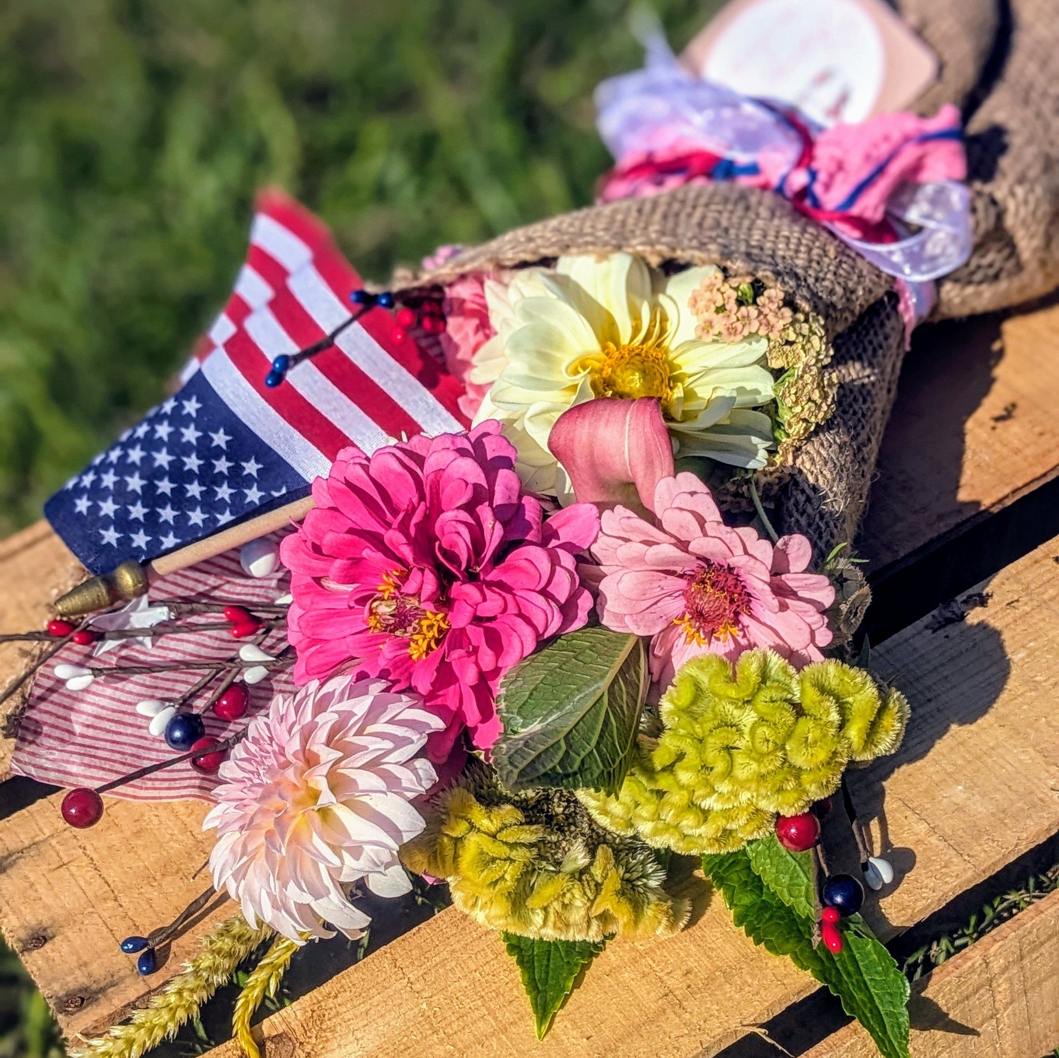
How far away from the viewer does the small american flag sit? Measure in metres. The depth is 0.59 m.
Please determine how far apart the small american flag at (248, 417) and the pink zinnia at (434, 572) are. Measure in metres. Around 0.12 m, point to point.
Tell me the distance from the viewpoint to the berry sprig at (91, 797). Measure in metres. Depth: 0.55 m.
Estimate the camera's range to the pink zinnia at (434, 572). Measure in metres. Maybe 0.50 m.
